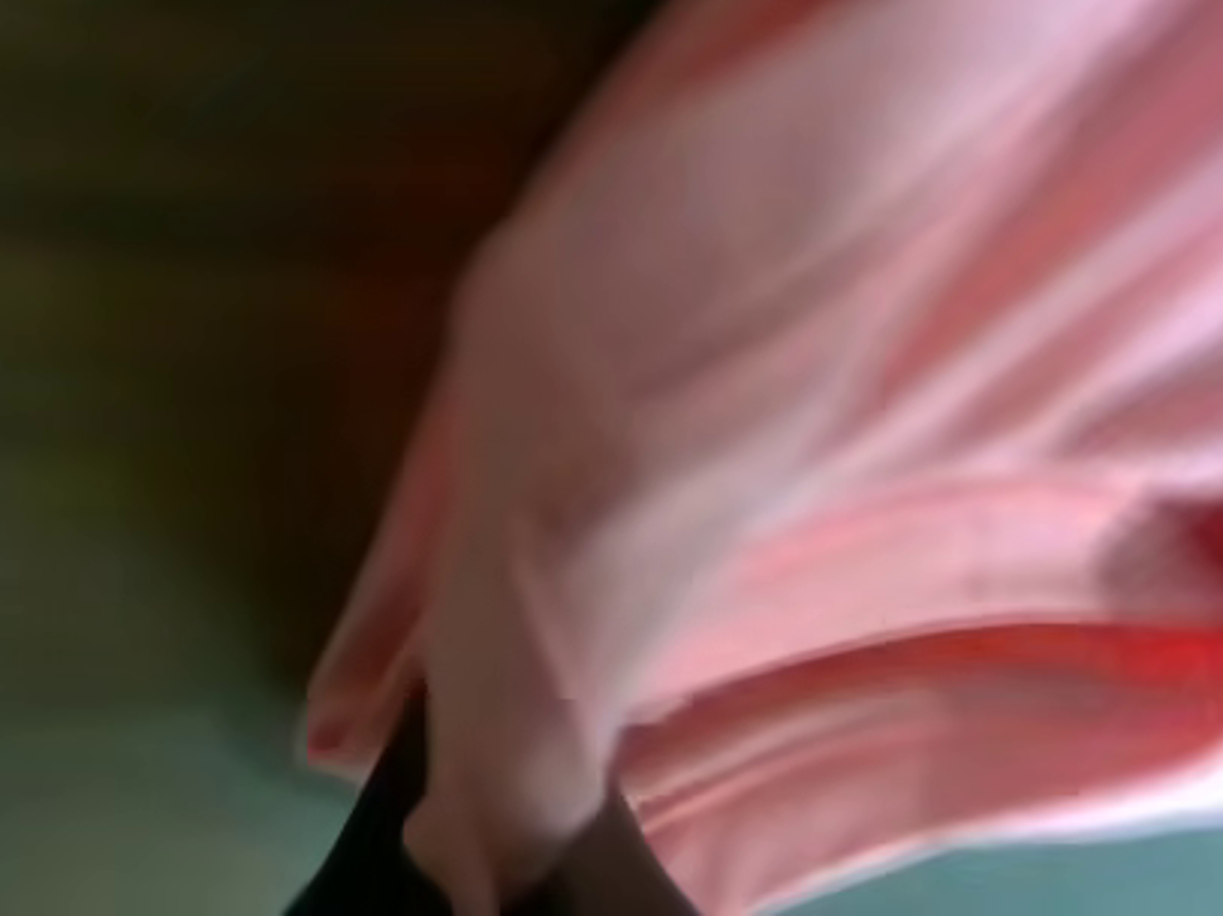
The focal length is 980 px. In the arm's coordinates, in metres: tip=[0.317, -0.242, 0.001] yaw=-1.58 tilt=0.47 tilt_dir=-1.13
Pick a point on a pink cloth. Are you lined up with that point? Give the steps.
Pink cloth: pixel (926, 534)
Spot straight below the gripper: (448, 661)
Offset right in the picture ≈ 0.069 m
Offset up in the picture ≈ 0.003 m
Picture right, in the arm's axes = (cos(yaw), sin(yaw)) = (cos(-1.58), sin(-1.58)) = (-0.009, -1.000)
Picture up, in the arm's axes = (-sin(yaw), cos(yaw)) = (1.000, -0.009)
Move = offset right × picture right + offset up × picture up = 0.069 × (-0.009, -1.000) + 0.003 × (1.000, -0.009) = (0.002, -0.069) m
Target = tip + move = (0.317, -0.242) + (0.002, -0.069) = (0.319, -0.311) m
Length of the move = √(0.002² + (-0.069)²) = 0.069 m
Lined up (within 0.02 m)? 0.069 ≥ 0.02, so no
